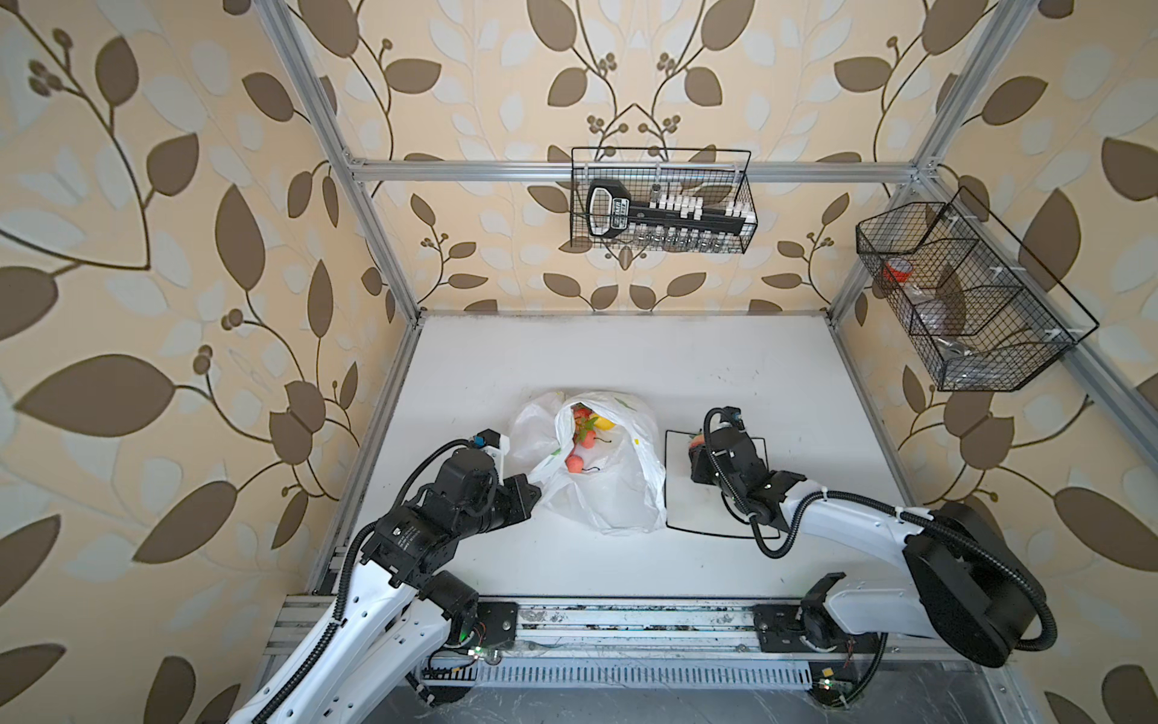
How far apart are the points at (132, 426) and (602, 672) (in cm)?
73.2
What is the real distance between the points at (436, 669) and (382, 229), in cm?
92.5
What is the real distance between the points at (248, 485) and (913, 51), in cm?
133.2
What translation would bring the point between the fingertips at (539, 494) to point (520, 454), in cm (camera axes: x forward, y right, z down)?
8.2, -4.5, -5.0
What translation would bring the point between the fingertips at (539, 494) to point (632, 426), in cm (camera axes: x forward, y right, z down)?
1.5, 15.7, -11.1
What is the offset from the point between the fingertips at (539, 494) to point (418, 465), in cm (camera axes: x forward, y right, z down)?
-5.0, -18.3, -6.1
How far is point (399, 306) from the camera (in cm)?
122.1
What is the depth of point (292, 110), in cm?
80.7
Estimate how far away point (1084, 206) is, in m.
0.640
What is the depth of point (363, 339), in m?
1.047
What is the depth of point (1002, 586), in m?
0.437
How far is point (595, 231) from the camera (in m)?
0.909
